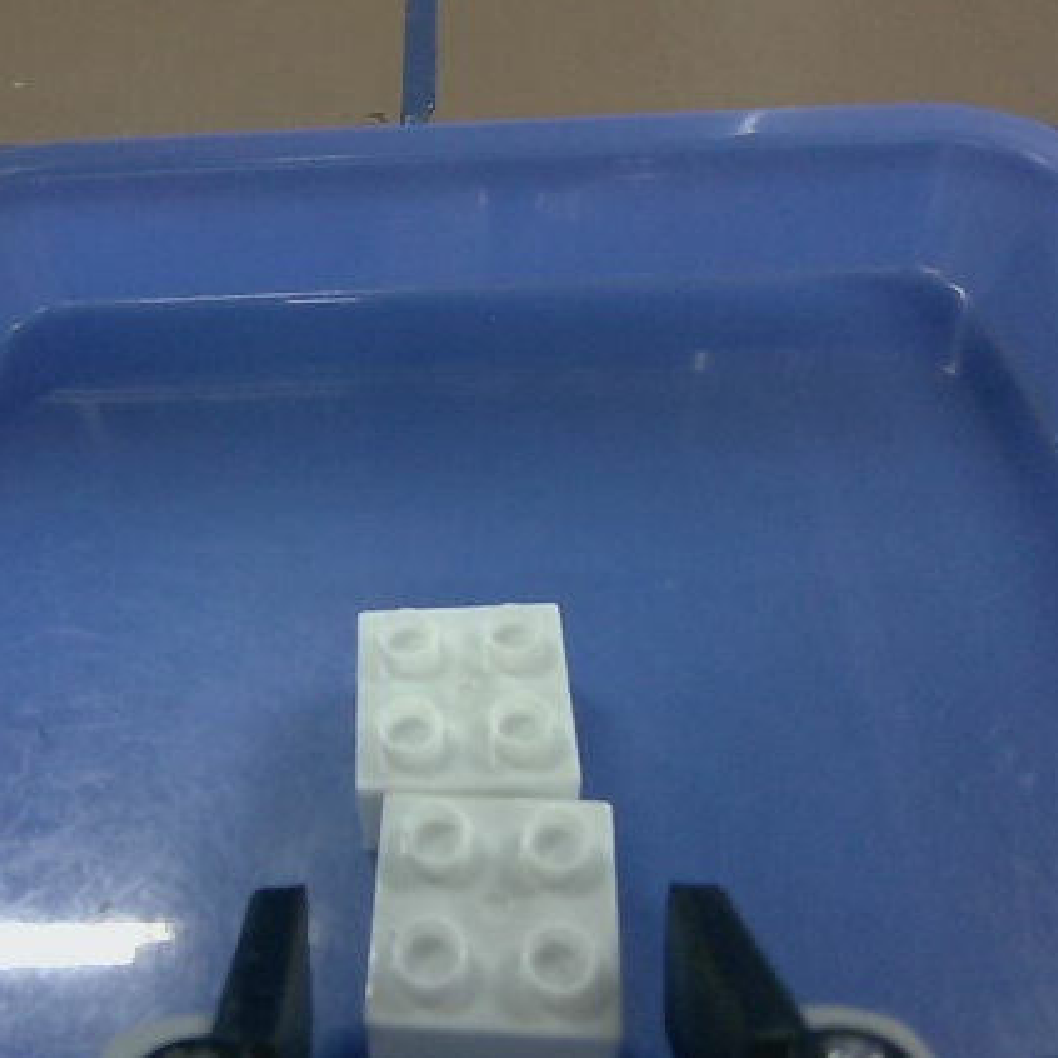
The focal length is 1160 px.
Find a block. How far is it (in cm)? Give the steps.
Position in the image: (491, 956)
Edge pixels: (373, 934), (618, 943)
Size in pixels = sqrt((618 - 373)**2 + (943 - 934)**2) = 245 px
True size ~ 3.1 cm
Distance = focal length * true size / size in pixels = 1160 * 3.1 / 245 = 14.7 cm
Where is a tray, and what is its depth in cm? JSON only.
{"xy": [814, 396], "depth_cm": 24.2}
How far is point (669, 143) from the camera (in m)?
0.253
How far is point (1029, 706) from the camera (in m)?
0.191
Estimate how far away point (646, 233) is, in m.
0.264
